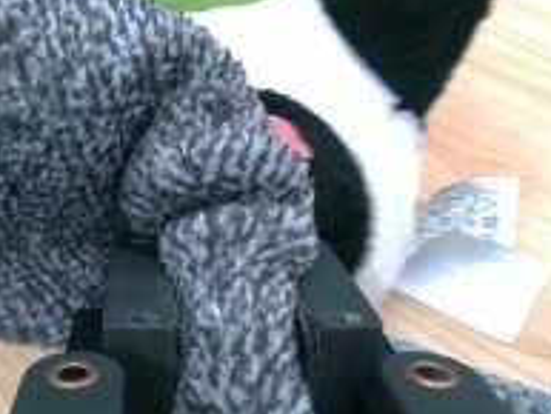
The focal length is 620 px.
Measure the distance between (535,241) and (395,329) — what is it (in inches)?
2.74

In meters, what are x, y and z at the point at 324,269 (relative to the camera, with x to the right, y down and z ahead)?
(0.006, 0.009, 0.090)

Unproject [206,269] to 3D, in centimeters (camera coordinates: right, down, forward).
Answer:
(-0.9, 0.8, 8.1)

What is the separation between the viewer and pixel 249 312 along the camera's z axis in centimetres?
7.8

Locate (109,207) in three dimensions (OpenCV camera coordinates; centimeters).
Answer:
(-2.5, 0.0, 9.2)

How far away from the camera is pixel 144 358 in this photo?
0.239 ft

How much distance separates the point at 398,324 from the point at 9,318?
174 millimetres

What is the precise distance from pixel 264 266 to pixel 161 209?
0.054 feet

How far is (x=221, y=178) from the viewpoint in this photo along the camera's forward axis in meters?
0.09

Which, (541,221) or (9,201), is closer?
(9,201)

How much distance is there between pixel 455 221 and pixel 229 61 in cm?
19.3

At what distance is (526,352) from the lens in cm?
23.8

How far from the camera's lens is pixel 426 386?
0.07 meters

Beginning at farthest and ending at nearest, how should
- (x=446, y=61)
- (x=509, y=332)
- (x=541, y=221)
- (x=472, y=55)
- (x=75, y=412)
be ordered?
(x=472, y=55), (x=541, y=221), (x=509, y=332), (x=446, y=61), (x=75, y=412)

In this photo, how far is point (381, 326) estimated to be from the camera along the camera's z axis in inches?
3.08

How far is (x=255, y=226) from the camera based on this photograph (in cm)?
8.6

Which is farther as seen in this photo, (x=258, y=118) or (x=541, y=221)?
(x=541, y=221)

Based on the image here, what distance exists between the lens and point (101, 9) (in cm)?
8.3

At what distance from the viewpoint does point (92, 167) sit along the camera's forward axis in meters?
0.09

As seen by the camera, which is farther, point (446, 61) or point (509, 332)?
point (509, 332)

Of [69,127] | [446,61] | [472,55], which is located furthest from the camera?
[472,55]

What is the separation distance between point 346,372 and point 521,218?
213mm

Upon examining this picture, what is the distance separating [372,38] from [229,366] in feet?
0.40
